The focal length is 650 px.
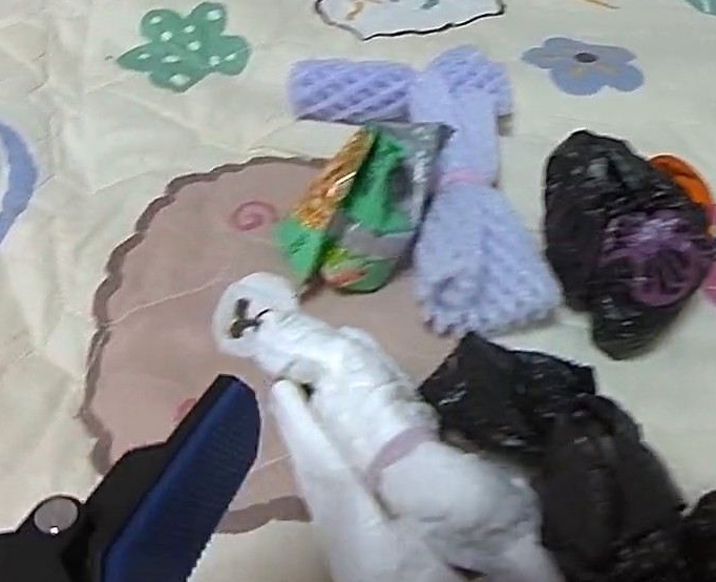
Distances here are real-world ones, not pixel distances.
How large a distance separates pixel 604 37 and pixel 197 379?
1.233ft

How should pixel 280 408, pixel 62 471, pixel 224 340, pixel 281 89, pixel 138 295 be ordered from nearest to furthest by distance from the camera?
pixel 280 408 < pixel 62 471 < pixel 224 340 < pixel 138 295 < pixel 281 89

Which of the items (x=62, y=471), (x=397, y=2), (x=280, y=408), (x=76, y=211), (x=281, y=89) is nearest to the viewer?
(x=280, y=408)

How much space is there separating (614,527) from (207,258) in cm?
21.0

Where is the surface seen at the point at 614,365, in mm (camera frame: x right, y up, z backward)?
(104, -32, -249)

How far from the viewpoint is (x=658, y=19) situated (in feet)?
1.532

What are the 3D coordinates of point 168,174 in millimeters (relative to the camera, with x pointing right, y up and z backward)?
(-105, 59, -338)

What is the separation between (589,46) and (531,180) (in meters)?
0.152

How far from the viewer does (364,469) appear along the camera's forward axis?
0.173 metres

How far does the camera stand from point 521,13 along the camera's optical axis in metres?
0.474

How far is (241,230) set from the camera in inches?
12.03

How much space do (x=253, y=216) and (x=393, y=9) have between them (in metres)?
0.243

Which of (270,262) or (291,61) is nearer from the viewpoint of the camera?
(270,262)

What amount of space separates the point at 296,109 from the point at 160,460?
0.974 feet

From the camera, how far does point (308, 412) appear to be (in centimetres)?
19.1

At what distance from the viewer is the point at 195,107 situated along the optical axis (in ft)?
1.254

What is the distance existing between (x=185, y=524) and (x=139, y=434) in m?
0.148

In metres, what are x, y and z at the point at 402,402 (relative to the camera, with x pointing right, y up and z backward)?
(0.012, -0.031, -0.177)

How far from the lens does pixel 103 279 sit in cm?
28.4

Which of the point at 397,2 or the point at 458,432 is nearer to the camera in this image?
the point at 458,432

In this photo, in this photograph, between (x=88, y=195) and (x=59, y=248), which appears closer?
(x=59, y=248)

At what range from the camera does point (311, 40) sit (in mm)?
423

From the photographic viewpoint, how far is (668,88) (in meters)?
0.366
